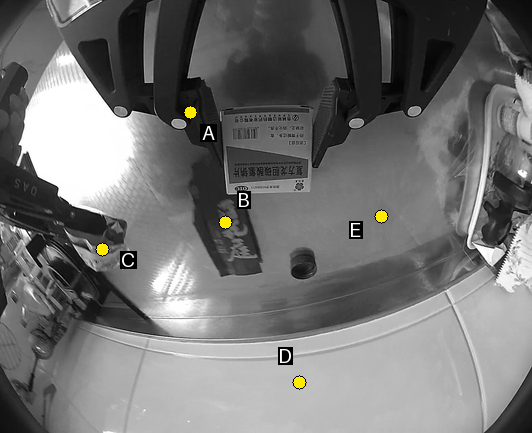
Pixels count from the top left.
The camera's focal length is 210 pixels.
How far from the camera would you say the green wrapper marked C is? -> 12.0 cm
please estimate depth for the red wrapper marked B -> 19.0 cm
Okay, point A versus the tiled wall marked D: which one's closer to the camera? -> point A
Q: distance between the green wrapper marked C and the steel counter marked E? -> 26.6 cm
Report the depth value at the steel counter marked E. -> 19.6 cm
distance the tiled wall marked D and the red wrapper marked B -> 23.1 cm
